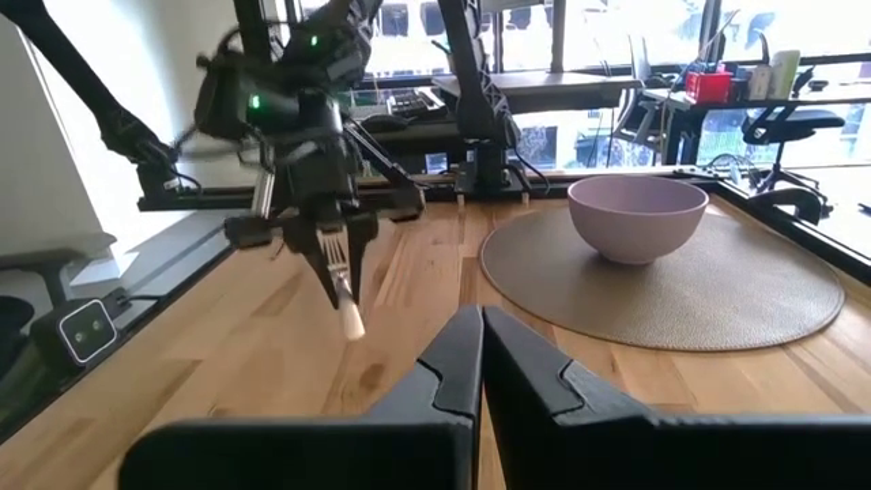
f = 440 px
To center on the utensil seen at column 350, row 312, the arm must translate left.
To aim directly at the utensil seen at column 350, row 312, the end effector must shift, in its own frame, down.
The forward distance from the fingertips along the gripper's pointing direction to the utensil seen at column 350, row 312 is 24.6 cm.
